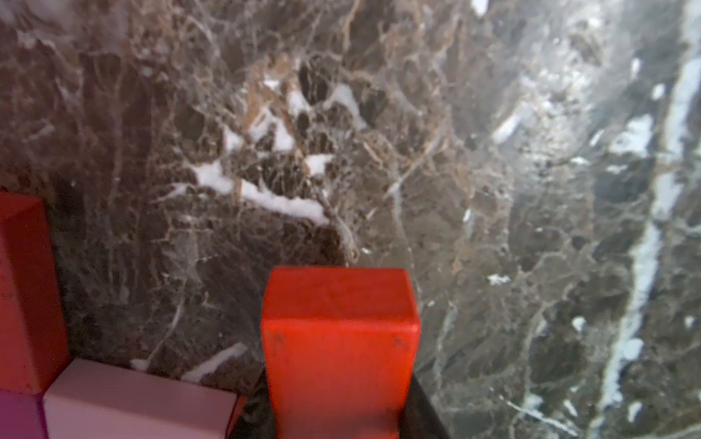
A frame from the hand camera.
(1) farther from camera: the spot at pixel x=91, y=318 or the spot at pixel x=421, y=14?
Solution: The spot at pixel x=91, y=318 is deeper.
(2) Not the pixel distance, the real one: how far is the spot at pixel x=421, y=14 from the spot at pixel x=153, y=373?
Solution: About 14.1 cm, straight-line.
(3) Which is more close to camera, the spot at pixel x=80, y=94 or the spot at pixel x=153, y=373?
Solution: Closer: the spot at pixel x=80, y=94
